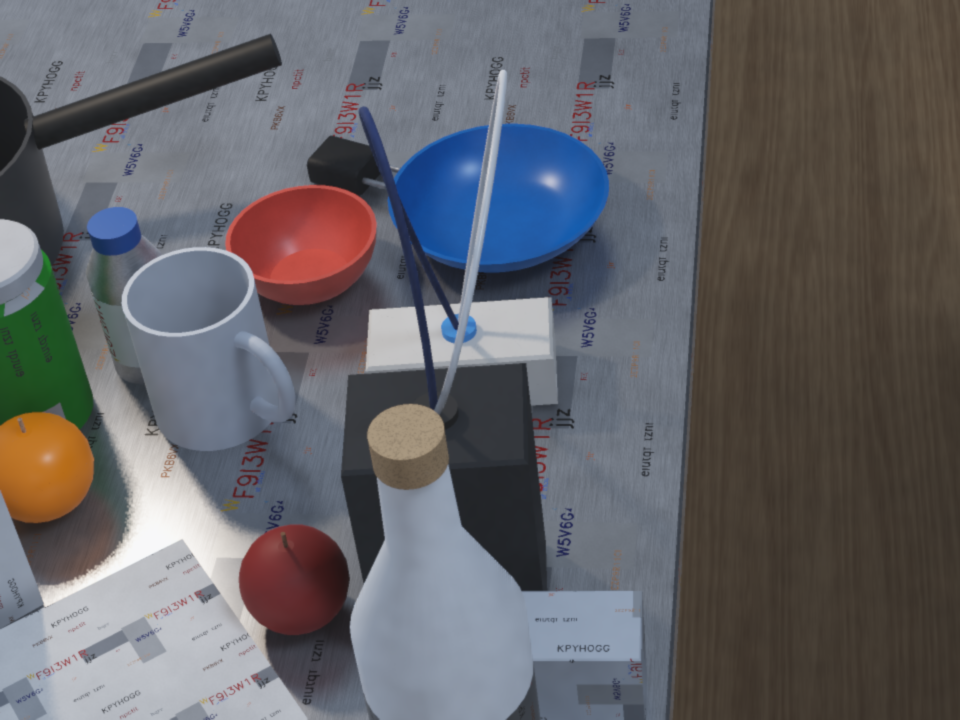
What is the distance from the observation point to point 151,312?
1194 millimetres

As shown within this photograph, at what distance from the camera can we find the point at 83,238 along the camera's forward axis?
53.29 inches

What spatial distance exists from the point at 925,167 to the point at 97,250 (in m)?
1.70

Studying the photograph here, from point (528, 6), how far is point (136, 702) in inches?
26.70

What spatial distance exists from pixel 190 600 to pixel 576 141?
42.5 centimetres

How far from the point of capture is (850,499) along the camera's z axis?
2.24 meters

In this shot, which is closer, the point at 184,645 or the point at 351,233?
the point at 184,645

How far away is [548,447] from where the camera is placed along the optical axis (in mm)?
1169

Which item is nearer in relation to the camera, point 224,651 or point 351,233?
point 224,651

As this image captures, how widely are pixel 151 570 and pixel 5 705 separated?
0.11 metres

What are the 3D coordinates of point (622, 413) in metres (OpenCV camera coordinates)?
(0.085, 0.032, 1.184)

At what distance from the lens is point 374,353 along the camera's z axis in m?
1.18

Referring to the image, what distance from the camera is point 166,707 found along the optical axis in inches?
41.12

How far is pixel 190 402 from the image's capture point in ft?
3.83

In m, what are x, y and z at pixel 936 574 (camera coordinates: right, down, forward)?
(0.497, 0.234, 2.153)

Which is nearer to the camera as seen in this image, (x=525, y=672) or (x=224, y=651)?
(x=525, y=672)

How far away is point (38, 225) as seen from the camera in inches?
51.49

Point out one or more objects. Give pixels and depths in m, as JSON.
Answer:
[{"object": "bowl", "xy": [525, 201], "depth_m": 1.330}, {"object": "charger", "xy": [345, 166], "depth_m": 1.348}]
